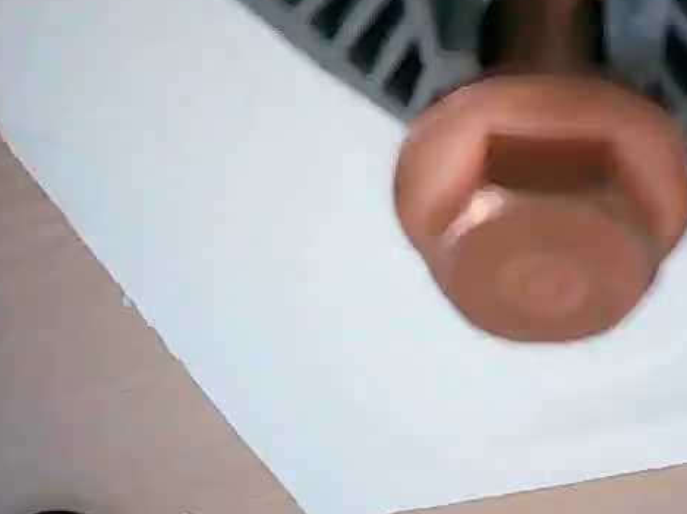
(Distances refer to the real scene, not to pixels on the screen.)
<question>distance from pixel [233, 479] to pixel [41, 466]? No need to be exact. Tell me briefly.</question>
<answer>Measured point to point, pixel [233, 479] and pixel [41, 466] are 74mm apart.</answer>
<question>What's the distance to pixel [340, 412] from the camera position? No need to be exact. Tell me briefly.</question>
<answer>In camera coordinates, pixel [340, 412] has a depth of 257mm.</answer>
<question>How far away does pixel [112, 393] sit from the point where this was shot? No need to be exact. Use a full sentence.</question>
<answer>Seen from the camera, pixel [112, 393] lies at a depth of 257mm.</answer>
